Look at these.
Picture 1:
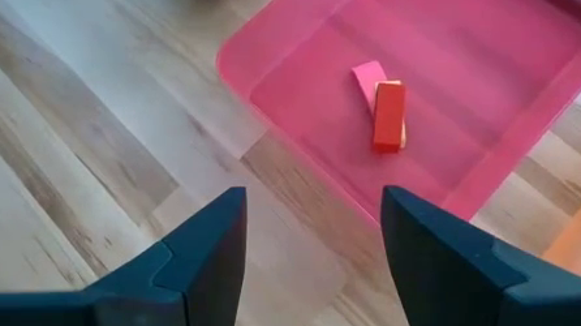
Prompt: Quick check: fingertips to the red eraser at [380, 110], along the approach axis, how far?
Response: The forward distance from the fingertips along the tool axis to the red eraser at [380, 110] is 196 millimeters.

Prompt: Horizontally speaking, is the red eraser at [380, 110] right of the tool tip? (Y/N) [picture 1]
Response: Y

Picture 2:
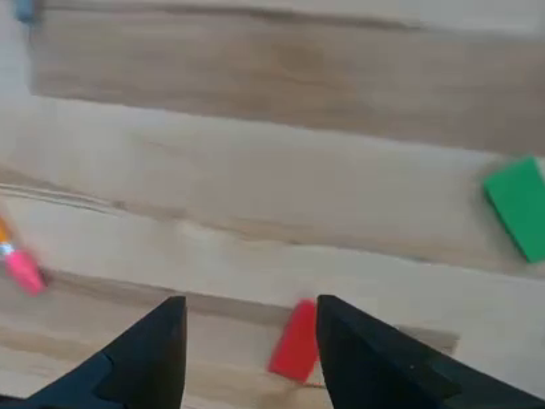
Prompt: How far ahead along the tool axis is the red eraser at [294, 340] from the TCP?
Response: Only counting the approach direction, the red eraser at [294, 340] is forward of the fingertip plane by 96 millimeters.

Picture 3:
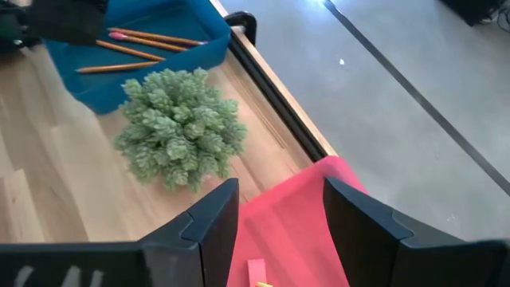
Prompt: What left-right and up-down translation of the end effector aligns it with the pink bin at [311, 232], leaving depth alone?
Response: You point straight at the pink bin at [311, 232] after moving 60 millimeters right and 187 millimeters down.

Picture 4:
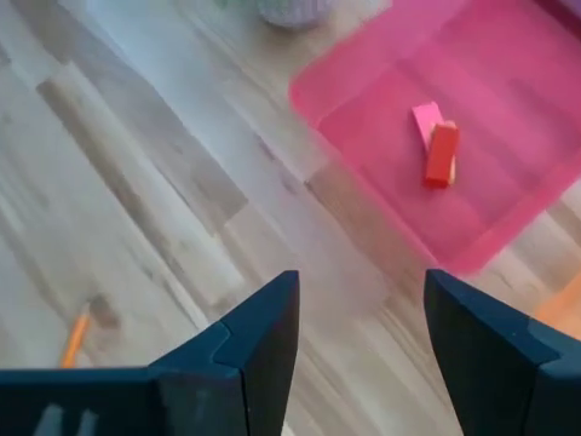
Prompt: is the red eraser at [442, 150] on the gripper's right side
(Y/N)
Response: Y

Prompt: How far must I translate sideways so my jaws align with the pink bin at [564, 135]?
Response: To be in line with the pink bin at [564, 135], the fingertips should slide 189 millimeters right.

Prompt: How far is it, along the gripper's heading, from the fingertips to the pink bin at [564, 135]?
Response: In the gripper's forward direction, the gap from the tips to the pink bin at [564, 135] measures 242 millimeters.

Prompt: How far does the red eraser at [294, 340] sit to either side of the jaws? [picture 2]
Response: The lateral move that lines the hand up with the red eraser at [294, 340] is 30 millimeters right.

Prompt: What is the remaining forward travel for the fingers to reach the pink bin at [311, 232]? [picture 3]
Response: The pink bin at [311, 232] lies ahead of the gripper tips, along the gripper axis, by 201 millimeters.

